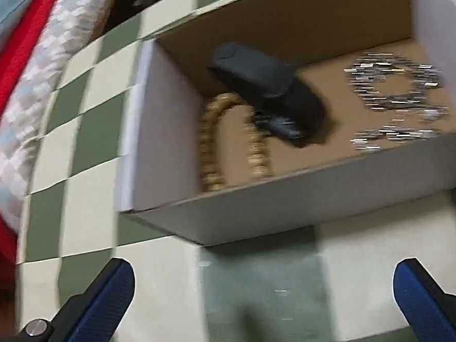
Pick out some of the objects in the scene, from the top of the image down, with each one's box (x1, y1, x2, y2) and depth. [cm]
- silver chain: [345, 52, 448, 151]; 19.5 cm
- wooden bead bracelet: [199, 93, 270, 191]; 19.8 cm

